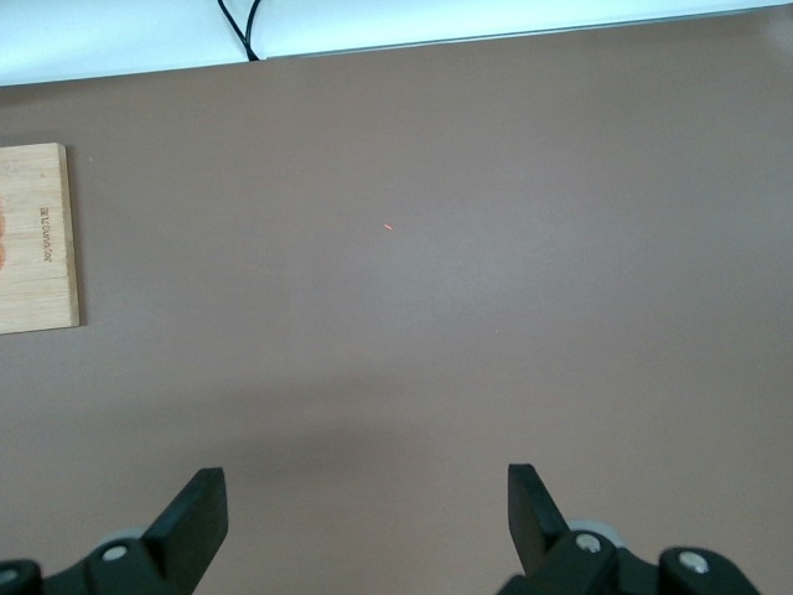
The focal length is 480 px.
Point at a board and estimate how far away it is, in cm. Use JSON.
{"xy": [37, 242], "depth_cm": 60.9}
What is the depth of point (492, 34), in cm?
63.6
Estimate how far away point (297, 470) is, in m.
0.612
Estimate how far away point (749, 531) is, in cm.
61.1
